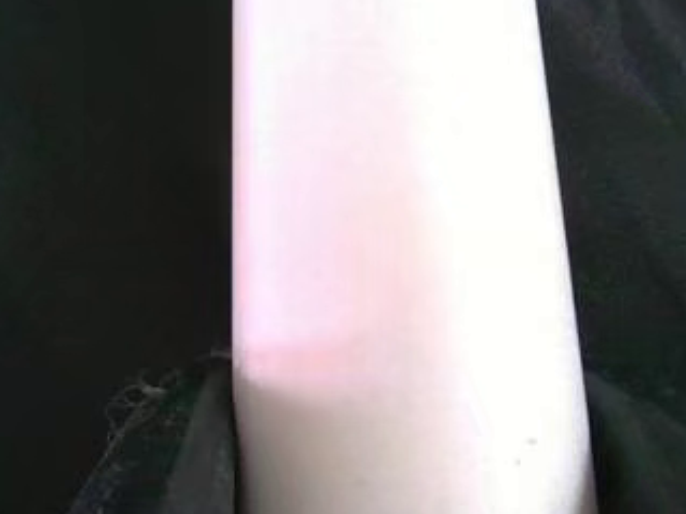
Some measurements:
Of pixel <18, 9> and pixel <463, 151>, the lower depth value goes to pixel <463, 151>.
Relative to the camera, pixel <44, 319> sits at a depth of 11 cm.
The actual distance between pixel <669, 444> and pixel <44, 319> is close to 8 cm.
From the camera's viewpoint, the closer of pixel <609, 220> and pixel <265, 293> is pixel <265, 293>.
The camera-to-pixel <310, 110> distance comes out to 9 cm.
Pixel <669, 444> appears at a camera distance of 7 cm.
